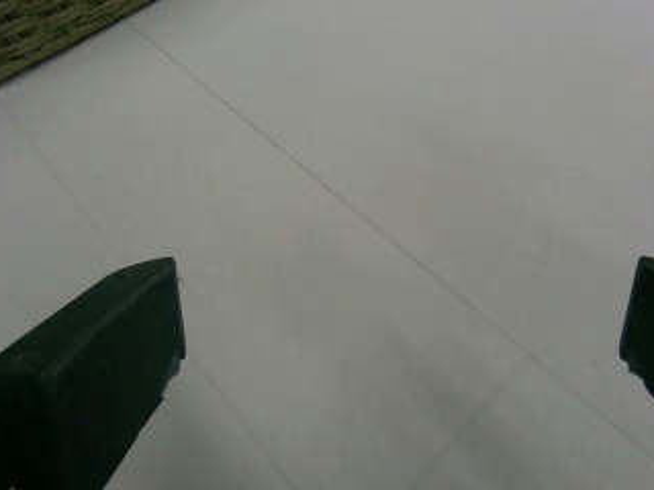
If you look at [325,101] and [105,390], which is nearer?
[105,390]

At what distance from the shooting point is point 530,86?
0.225 metres

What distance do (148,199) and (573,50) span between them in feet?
0.783

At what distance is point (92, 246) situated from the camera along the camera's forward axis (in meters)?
0.214

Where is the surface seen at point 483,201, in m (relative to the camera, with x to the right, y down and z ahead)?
(0.071, -0.020, 0.195)

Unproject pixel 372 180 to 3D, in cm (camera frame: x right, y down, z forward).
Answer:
(2.2, -3.0, 21.0)

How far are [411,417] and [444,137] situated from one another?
13.3cm

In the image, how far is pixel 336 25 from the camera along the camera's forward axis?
0.897ft

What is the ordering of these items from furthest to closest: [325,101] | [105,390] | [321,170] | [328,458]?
[325,101] > [321,170] > [328,458] > [105,390]

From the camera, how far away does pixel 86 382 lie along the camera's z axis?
64 mm

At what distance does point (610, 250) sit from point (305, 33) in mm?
210

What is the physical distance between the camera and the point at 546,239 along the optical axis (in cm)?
18.2

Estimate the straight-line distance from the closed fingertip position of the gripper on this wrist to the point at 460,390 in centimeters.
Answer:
7.4

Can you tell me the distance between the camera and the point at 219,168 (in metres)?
0.227

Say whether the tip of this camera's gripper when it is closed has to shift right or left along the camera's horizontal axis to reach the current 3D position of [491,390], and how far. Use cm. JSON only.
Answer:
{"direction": "right", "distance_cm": 4.3}

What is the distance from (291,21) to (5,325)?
22.6 centimetres

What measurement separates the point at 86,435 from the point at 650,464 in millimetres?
165

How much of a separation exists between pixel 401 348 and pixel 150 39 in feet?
0.828

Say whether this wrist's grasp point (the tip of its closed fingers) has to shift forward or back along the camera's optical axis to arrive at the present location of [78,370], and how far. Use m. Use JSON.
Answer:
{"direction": "back", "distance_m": 0.049}

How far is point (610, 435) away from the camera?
14.4cm

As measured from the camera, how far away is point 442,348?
16.7 cm

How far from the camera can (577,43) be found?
23.6cm

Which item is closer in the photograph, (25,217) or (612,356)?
(612,356)

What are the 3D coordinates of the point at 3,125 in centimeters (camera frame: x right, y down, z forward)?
(-18.5, -6.9, 26.7)

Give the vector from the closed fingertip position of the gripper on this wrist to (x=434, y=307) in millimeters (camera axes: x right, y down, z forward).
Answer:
(26, 19, 64)

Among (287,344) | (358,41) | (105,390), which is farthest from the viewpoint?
(358,41)
